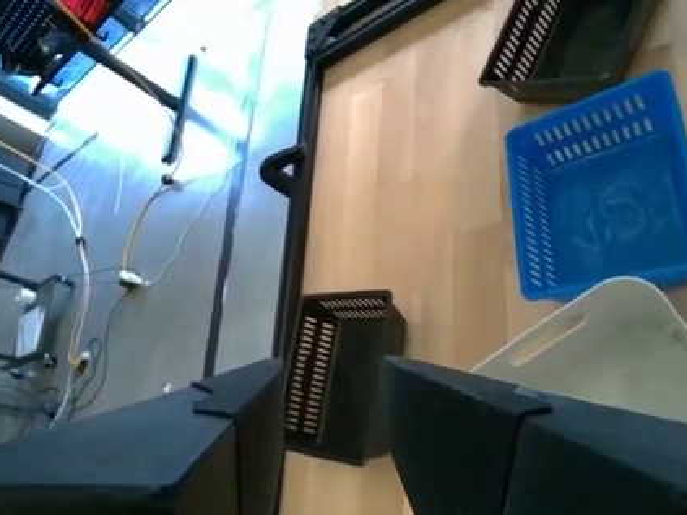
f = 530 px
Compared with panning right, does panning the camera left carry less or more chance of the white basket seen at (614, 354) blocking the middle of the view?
Less
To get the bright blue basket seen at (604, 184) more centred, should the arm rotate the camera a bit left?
No
